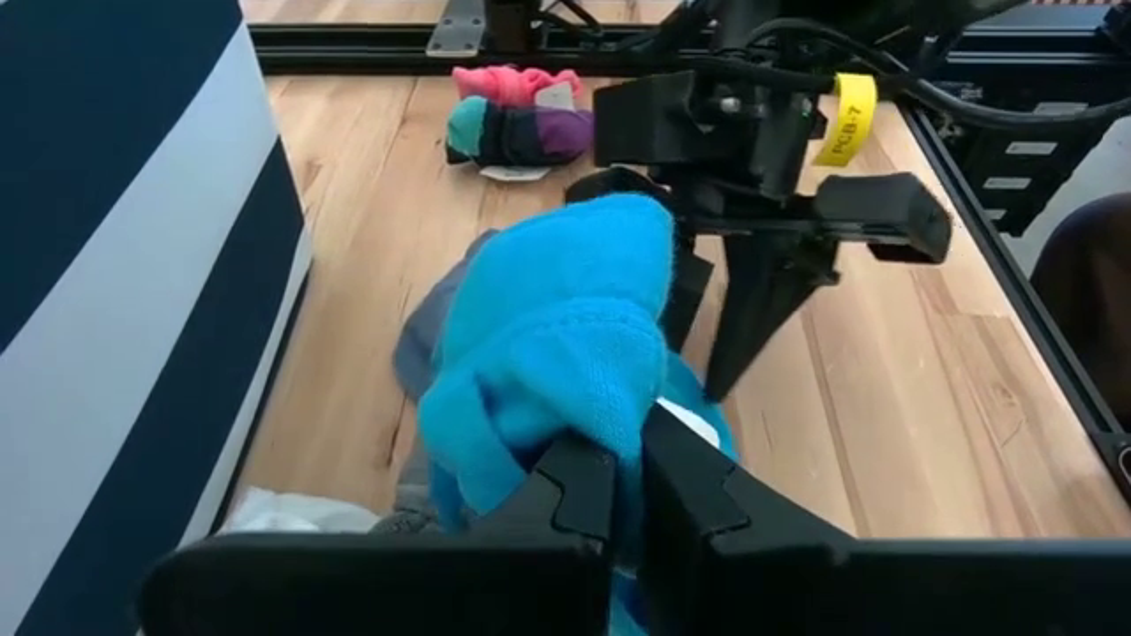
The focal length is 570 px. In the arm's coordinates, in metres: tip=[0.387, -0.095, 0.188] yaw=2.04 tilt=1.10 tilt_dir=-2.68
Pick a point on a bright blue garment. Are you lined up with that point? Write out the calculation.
Bright blue garment: pixel (555, 361)
Going straight down, the gripper lands at: (623, 423)
Gap right in the image: about -0.013 m
Gap up in the image: about -0.004 m
Image right, in the arm's axes = (cos(yaw), sin(yaw)) = (cos(2.04), sin(2.04)) = (-0.452, 0.892)
Image up, in the arm's axes = (-sin(yaw), cos(yaw)) = (-0.892, -0.452)
Move = gap right * image right + gap up * image up = -0.013 * (-0.452, 0.892) + (-0.004) * (-0.892, -0.452) = (0.009, -0.010) m
Target = tip + move = (0.387, -0.095) + (0.009, -0.010) = (0.396, -0.105) m
Distance to move = sqrt(0.009^2 + (-0.010)^2) = 0.013 m
Lined up (within 0.02 m)? 0.013 < 0.02, so yes
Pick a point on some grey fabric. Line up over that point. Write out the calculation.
Grey fabric: pixel (417, 341)
Going straight down, the gripper lands at: (623, 423)
Gap right in the image: about -0.104 m
Gap up in the image: about 0.174 m
Image right, in the arm's axes = (cos(yaw), sin(yaw)) = (cos(2.04), sin(2.04)) = (-0.452, 0.892)
Image up, in the arm's axes = (-sin(yaw), cos(yaw)) = (-0.892, -0.452)
Move = gap right * image right + gap up * image up = -0.104 * (-0.452, 0.892) + 0.174 * (-0.892, -0.452) = (-0.108, -0.171) m
Target = tip + move = (0.387, -0.095) + (-0.108, -0.171) = (0.279, -0.266) m
Distance to move = sqrt((-0.108)^2 + (-0.171)^2) = 0.202 m
Already lined up (within 0.02 m)? 0.202 >= 0.02, so no
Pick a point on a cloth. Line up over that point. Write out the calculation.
Cloth: pixel (500, 135)
Going straight down, the gripper lands at: (623, 423)
Gap right in the image: about -0.065 m
Gap up in the image: about 0.361 m
Image right, in the arm's axes = (cos(yaw), sin(yaw)) = (cos(2.04), sin(2.04)) = (-0.452, 0.892)
Image up, in the arm's axes = (-sin(yaw), cos(yaw)) = (-0.892, -0.452)
Move = gap right * image right + gap up * image up = -0.065 * (-0.452, 0.892) + 0.361 * (-0.892, -0.452) = (-0.293, -0.221) m
Target = tip + move = (0.387, -0.095) + (-0.293, -0.221) = (0.094, -0.316) m
Distance to move = sqrt((-0.293)^2 + (-0.221)^2) = 0.367 m
Already lined up (within 0.02 m)? 0.367 >= 0.02, so no
